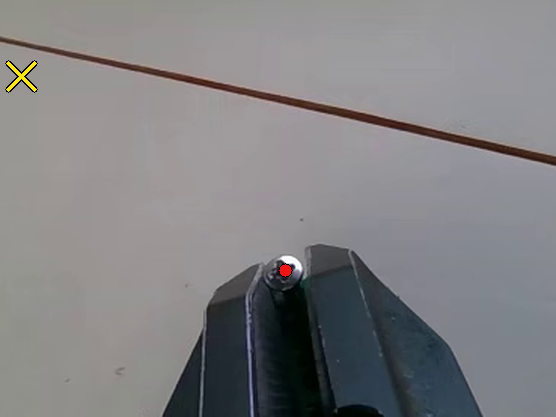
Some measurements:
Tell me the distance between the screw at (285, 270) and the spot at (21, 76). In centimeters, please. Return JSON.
{"result_cm": 16.4}
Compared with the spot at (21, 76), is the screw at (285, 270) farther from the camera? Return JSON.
{"result": false}
